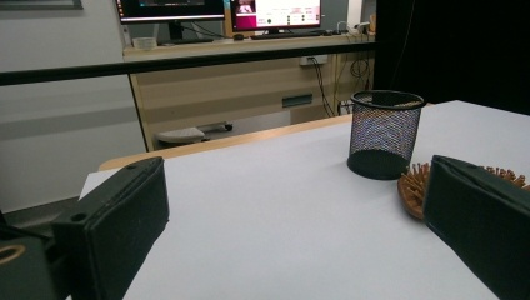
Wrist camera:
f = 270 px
Of the monitor seen at x=271, y=15 and the cup seen at x=385, y=109, the one sitting further away is the monitor.
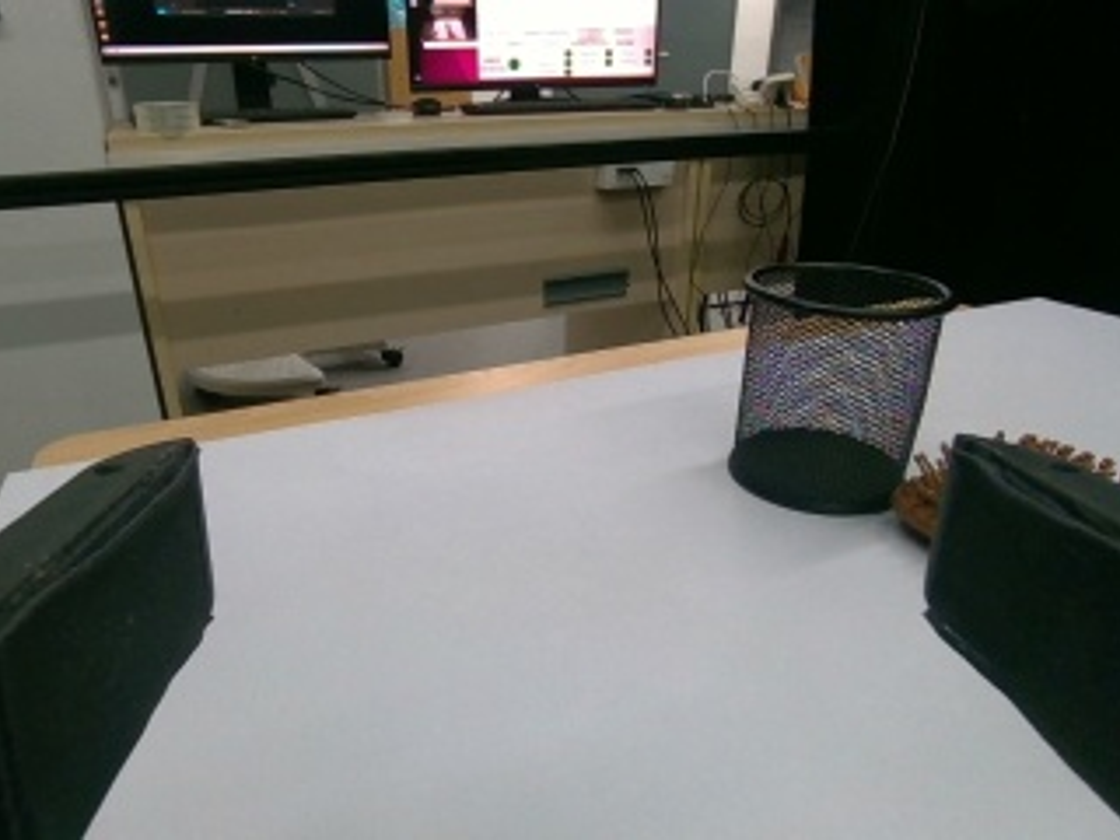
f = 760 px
Of the cup seen at x=845, y=320 and the monitor seen at x=523, y=47, the one sitting further away is the monitor.
